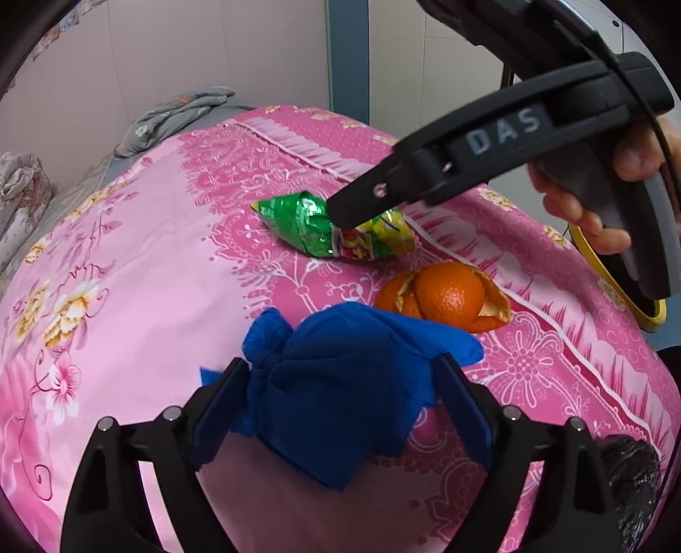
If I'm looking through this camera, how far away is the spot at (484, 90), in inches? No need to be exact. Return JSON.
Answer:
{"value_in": 25}
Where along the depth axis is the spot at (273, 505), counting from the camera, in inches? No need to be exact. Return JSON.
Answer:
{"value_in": 3}
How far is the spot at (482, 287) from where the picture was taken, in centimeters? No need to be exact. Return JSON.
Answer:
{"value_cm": 13}
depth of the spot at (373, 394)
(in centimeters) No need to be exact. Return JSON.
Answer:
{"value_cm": 10}
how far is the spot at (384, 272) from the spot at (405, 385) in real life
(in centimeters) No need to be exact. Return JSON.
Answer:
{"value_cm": 8}
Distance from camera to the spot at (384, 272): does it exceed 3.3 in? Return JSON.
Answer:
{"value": true}
